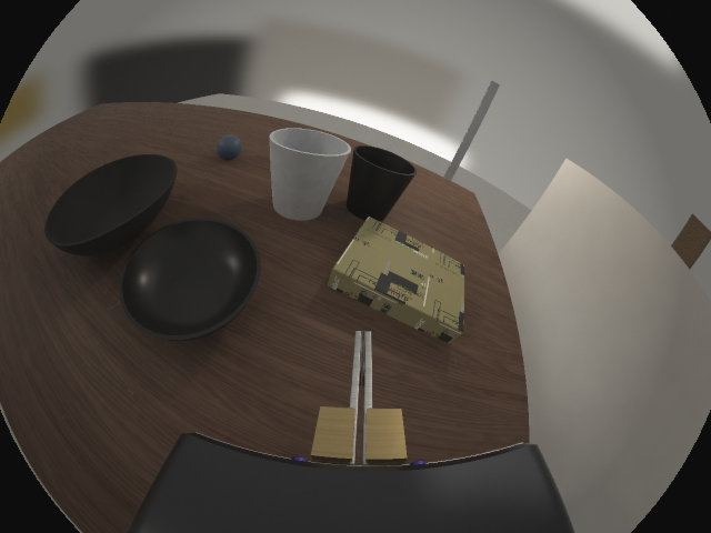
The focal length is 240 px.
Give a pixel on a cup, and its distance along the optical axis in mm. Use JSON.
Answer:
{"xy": [304, 171], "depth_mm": 214}

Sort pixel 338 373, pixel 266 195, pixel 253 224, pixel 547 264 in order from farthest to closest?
pixel 547 264
pixel 266 195
pixel 253 224
pixel 338 373

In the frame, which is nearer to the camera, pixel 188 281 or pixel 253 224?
pixel 188 281

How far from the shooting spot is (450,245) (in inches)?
13.03

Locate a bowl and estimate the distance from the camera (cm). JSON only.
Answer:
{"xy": [110, 204], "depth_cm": 18.1}

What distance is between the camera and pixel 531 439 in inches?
10.43

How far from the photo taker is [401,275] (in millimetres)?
217

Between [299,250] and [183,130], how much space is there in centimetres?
47.4

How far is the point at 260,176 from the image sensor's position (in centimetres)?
31.5

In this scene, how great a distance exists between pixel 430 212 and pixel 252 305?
12.63 inches

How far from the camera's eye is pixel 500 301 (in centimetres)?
27.9

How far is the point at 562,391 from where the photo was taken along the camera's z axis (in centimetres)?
26.0

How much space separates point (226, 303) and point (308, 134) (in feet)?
0.71

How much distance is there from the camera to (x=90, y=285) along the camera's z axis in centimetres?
12.2

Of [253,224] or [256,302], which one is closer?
[256,302]

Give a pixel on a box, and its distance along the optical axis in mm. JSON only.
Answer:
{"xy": [402, 280], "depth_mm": 213}

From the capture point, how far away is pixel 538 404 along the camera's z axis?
29.8 centimetres

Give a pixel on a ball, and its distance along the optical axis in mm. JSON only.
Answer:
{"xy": [229, 147], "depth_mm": 298}

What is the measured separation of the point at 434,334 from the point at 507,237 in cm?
279.6

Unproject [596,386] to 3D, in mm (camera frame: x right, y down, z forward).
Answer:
(371, 186, 197)

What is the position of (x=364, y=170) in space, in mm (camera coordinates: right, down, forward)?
(11, -109, 255)
